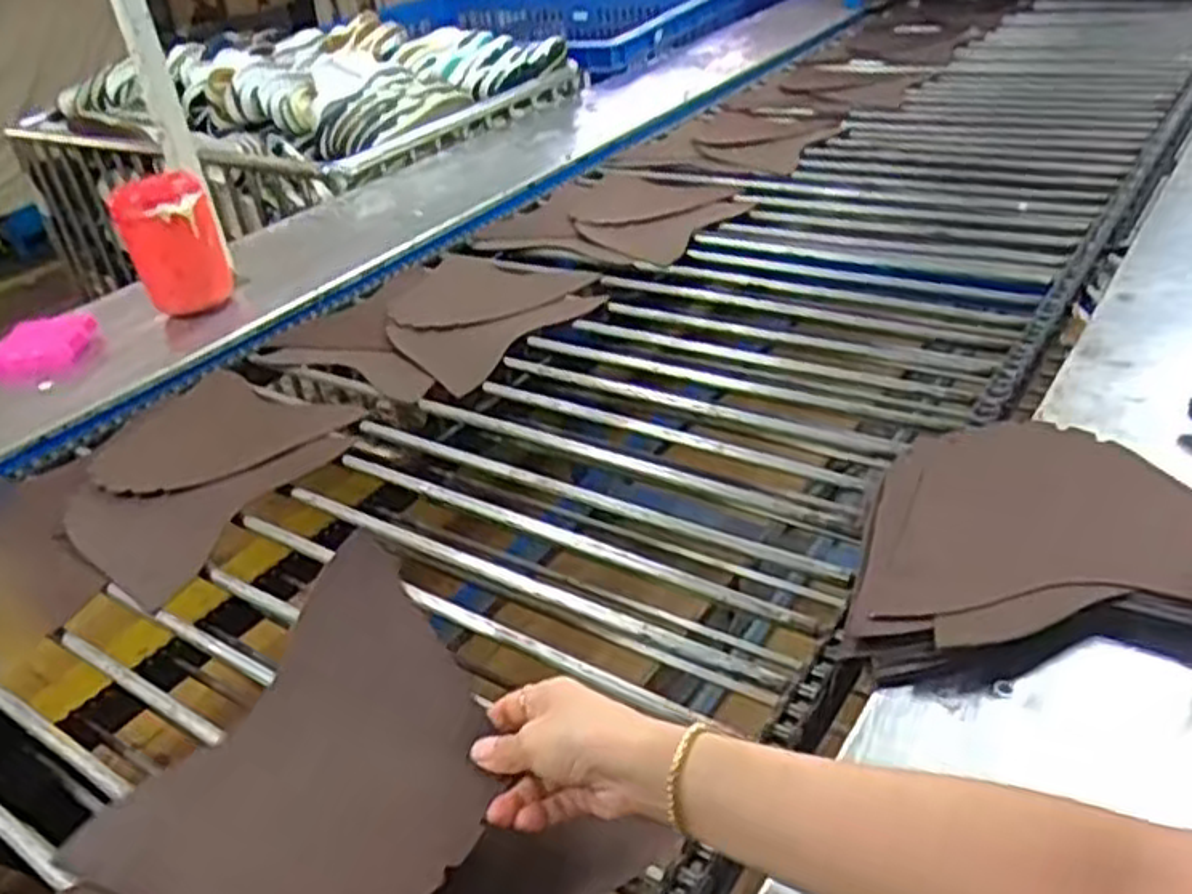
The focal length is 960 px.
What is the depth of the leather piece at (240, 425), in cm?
99.9
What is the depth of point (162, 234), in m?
1.20
